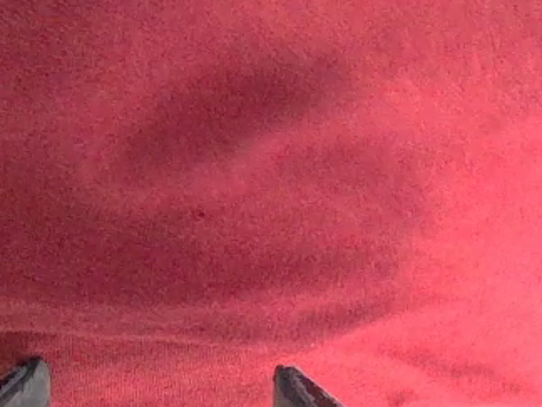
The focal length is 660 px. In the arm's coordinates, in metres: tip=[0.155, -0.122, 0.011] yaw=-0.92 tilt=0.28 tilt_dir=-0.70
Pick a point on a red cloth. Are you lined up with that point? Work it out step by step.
Red cloth: pixel (171, 144)
Going straight down, the gripper lands at: (147, 350)
Error right in the image ≈ 0.007 m
Error up in the image ≈ 0.055 m
Image right, in the arm's axes = (cos(yaw), sin(yaw)) = (cos(-0.92), sin(-0.92)) = (0.606, -0.796)
Image up, in the arm's axes = (-sin(yaw), cos(yaw)) = (0.796, 0.606)
Move = error right × image right + error up × image up = 0.007 × (0.606, -0.796) + 0.055 × (0.796, 0.606) = (0.048, 0.028) m
Target = tip + move = (0.155, -0.122) + (0.048, 0.028) = (0.203, -0.094) m
Length of the move = √(0.048² + 0.028²) = 0.056 m
Lined up (within 0.02 m)? 0.056 ≥ 0.02, so no
